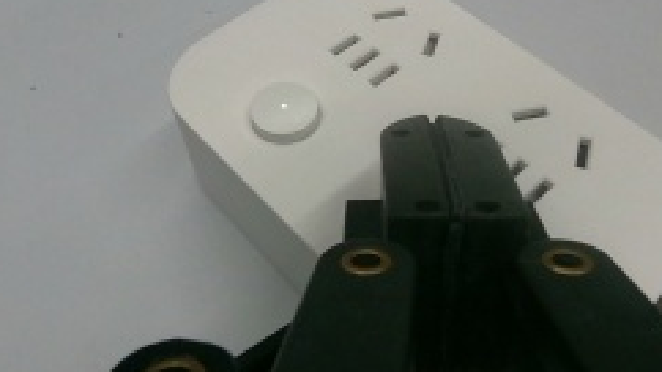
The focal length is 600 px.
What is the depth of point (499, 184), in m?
0.09
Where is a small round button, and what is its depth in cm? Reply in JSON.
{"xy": [283, 108], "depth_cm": 12.4}
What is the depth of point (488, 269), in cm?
8.2
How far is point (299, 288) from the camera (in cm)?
13.4
